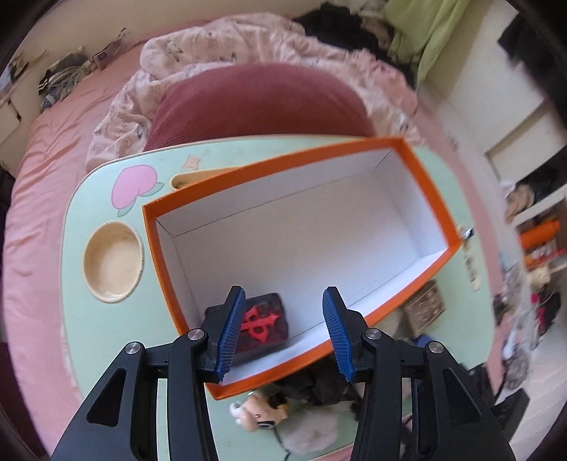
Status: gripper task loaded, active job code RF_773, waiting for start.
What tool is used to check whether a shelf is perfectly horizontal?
A spirit level
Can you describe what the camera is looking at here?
A pale green tabletop holds an open box with a bright rim and white inner walls, with a small dark item lying in one corner of it. Black gripper fingers with blue tips reach in from the bottom, and assorted small items sit nearby. Behind the table are pink bedding and a dark reddish cushion.
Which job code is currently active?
The active job code is RF_773.
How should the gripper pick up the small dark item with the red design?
Close the fingers gently on its opposite sides and lift it straight up so it clears the walls around it.
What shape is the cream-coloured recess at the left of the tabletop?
Round, like a shallow cup
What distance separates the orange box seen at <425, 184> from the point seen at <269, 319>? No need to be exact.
195 millimeters
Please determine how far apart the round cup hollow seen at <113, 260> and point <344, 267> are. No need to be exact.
230 millimeters
